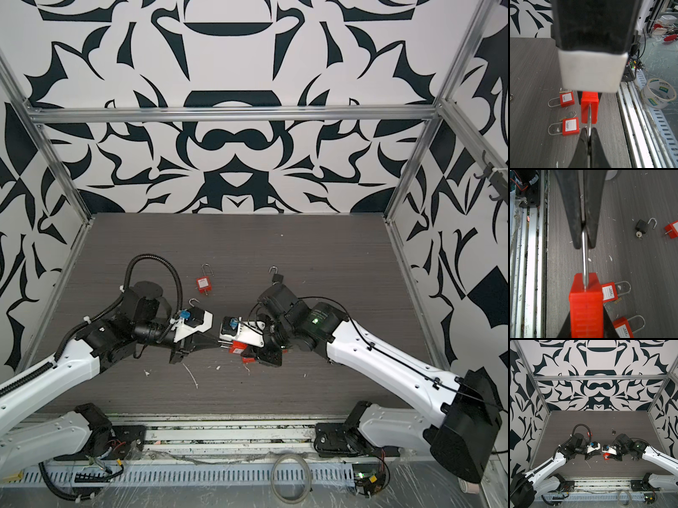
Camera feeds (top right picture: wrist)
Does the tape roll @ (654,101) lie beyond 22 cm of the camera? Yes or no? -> yes
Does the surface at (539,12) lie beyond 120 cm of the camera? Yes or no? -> no
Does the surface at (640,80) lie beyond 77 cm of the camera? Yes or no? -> no
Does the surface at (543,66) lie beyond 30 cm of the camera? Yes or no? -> yes
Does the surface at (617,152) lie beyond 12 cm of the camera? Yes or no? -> yes
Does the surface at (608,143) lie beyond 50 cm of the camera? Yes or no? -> no
